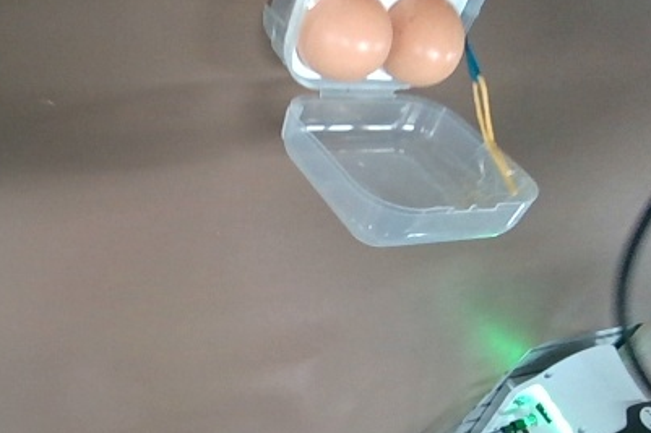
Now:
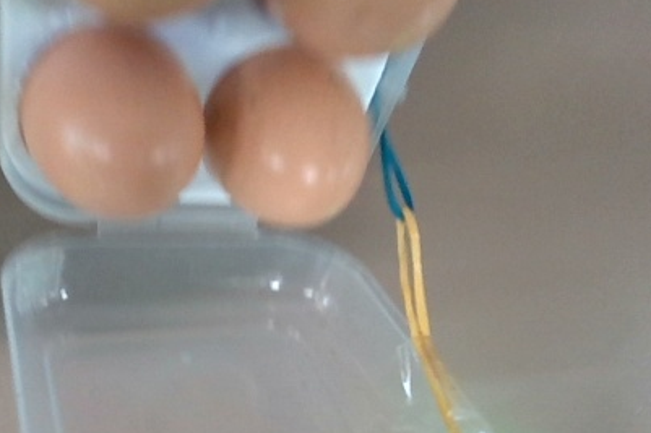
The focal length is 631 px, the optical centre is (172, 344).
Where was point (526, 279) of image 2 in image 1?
[526, 142]
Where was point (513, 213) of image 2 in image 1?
[520, 92]
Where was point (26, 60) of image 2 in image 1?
[308, 3]
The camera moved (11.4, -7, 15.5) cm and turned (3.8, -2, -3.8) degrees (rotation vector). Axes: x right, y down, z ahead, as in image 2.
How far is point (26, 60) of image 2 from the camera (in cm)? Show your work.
Same point in image 1: (308, 3)
Lens distortion: small
Corrected for the turn = (308, 3) rotated by (-3.8, 2, 3.8) degrees = (347, 63)
Parallax in x = 347 - 26 = 321 px
Pixels from centre = 347 - 172 = 175 px
Depth = (focal length * move right - pixels from centre * move ahead) / parallax = (631 * 11.4 - 175 * 15.5) / 321 = (7193.4 - 2712.5) / 321 = 4480.9 / 321 = 14.0 cm
